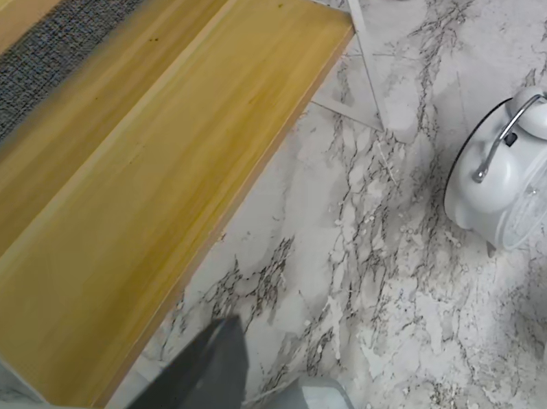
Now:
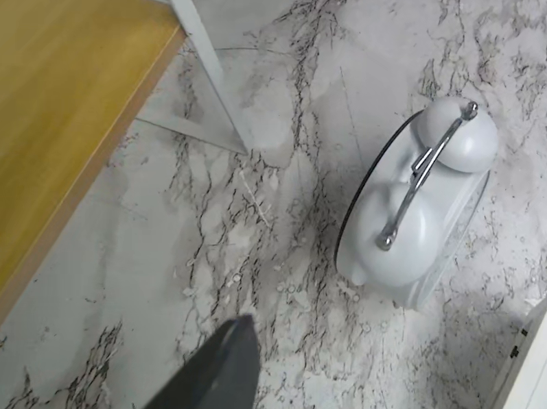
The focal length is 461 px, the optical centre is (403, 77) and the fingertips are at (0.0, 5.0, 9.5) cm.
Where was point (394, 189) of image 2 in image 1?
[488, 143]
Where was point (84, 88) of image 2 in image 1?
[296, 61]
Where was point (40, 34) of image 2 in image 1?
[272, 28]
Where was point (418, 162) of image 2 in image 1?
[507, 125]
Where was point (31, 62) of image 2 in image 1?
[268, 45]
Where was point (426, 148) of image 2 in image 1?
[514, 116]
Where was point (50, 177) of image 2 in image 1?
[274, 115]
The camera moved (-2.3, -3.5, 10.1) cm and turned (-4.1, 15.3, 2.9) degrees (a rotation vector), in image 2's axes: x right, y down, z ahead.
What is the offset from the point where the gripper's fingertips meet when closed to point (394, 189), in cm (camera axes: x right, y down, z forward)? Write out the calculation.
In image 1: (488, 143)
Lens distortion: small
With the camera's turn undone = (488, 143) rotated by (4.1, -15.3, -2.9) degrees = (366, 108)
Disparity in y = 108 - 189 = -81 px
Pixels from centre = 108 - 77 = 31 px
Depth = (focal length × move down - pixels from centre × move ahead) / disparity = (461 × (-3.5) - 31 × 10.1) / (-81) = (-1613.5 - 313.1) / (-81) = -1926.6 / (-81) = 23.8 cm
Right of the camera ≈ -0.5 cm
Down from the camera ≈ 5.4 cm
From the fingertips = (right, down, depth) - fingertips = (-0.5, 5.4, 23.8) - (0.0, 5.0, 9.5) = (-0.5, 0.4, 14.3) cm
Between the fingers? no
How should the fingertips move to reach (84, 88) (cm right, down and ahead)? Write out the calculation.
In image 1: (296, 61)
Lens distortion: small
With the camera's turn undone = (296, 61) rotated by (4.1, -15.3, -2.9) degrees = (151, 34)
Disparity in x = 151 - 84 = 67 px
Pixels from centre = 151 - 403 = -252 px
Depth = (focal length × move right - pixels from centre × move ahead) / disparity = (461 × (-2.3) - (-252) × 10.1) / 67 = (-1060.3 - (-2545.2)) / 67 = 1484.9 / 67 = 22.2 cm
Right of the camera = (x - centre x) × depth / focal length = (84 - 403) × 22.2 / 461 = -15.4 cm
Down from the camera = (y - centre y) × depth / focal length = (88 - 77) × 22.2 / 461 = 0.5 cm
From the fingertips = (right, down, depth) - fingertips = (-15.4, 0.5, 22.2) - (0.0, 5.0, 9.5) = (-15.4, -4.5, 12.7) cm
Between the fingers? no
